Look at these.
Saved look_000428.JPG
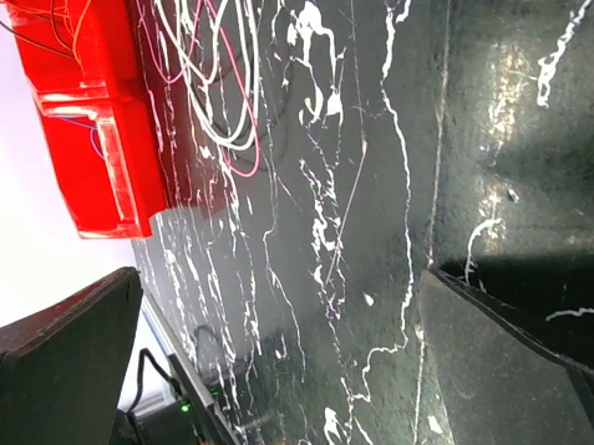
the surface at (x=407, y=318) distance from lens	16.9 cm
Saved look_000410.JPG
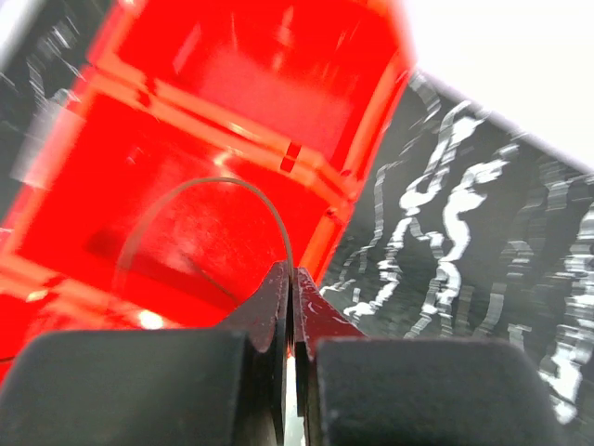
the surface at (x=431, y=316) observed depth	30.0 cm
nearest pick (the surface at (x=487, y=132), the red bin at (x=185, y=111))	the red bin at (x=185, y=111)
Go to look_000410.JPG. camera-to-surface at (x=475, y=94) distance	29.6 cm
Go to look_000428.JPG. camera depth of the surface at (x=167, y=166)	40.1 cm
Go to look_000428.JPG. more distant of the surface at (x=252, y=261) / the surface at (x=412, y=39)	the surface at (x=252, y=261)
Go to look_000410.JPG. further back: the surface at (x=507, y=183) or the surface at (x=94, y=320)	the surface at (x=507, y=183)
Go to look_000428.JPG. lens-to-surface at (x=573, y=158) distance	10.1 cm
